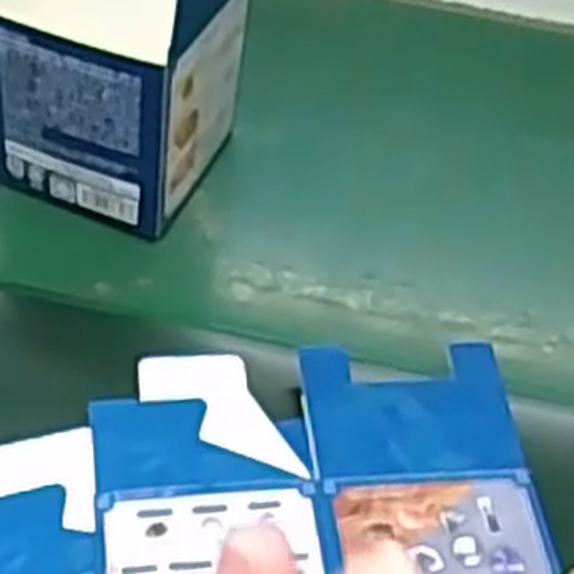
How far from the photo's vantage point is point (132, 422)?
43.9 centimetres

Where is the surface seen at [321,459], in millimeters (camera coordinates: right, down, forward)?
(12, 62, 442)

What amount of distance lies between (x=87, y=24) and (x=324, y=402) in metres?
0.168

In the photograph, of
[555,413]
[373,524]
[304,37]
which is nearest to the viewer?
[373,524]

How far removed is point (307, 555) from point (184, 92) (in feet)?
0.609

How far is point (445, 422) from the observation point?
1.501ft

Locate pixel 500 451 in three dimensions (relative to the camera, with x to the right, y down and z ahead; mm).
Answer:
(78, 60, 454)

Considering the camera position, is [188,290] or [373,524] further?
[188,290]

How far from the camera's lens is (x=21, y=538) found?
1.349ft

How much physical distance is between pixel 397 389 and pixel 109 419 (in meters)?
0.109

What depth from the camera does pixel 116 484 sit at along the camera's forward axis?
1.395ft

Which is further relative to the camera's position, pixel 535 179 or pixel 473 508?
pixel 535 179

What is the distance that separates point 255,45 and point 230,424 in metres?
0.199

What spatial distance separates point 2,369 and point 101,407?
0.148 feet

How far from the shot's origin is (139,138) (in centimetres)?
47.7

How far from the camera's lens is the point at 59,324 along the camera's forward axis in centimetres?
47.6

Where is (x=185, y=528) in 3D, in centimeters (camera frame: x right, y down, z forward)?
(-3.5, 8.3, 41.8)

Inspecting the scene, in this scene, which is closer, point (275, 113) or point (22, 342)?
point (22, 342)

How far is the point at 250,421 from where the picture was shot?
448mm

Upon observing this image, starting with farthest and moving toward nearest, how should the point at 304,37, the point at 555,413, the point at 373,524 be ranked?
1. the point at 304,37
2. the point at 555,413
3. the point at 373,524

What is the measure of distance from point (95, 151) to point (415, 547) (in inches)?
7.86

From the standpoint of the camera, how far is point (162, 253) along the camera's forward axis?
0.510 metres

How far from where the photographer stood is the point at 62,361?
0.461 metres
